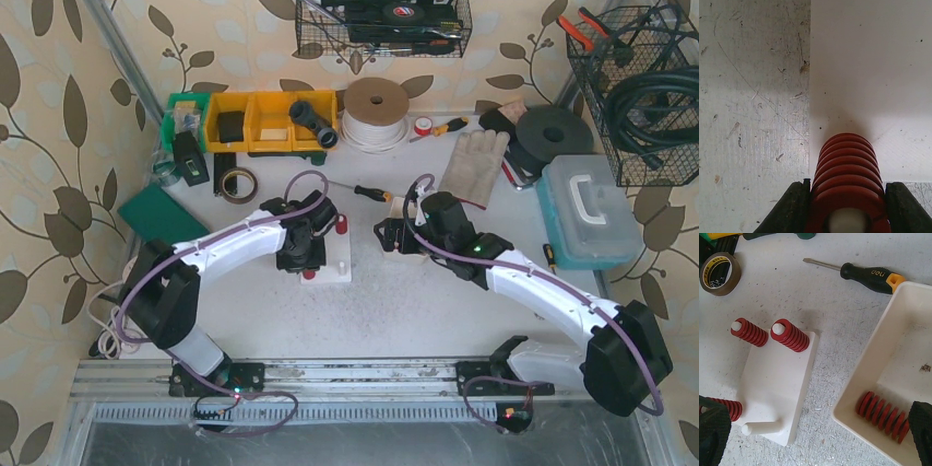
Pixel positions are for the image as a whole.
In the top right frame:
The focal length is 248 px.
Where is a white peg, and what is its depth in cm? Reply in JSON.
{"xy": [848, 228], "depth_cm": 8.1}
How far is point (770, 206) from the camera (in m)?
0.164
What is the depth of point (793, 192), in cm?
8.3
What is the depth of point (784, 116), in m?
0.145
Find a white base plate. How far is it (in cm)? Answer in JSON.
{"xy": [914, 50], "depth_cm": 12.3}
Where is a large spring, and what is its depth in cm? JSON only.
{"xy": [846, 186], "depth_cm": 8.3}
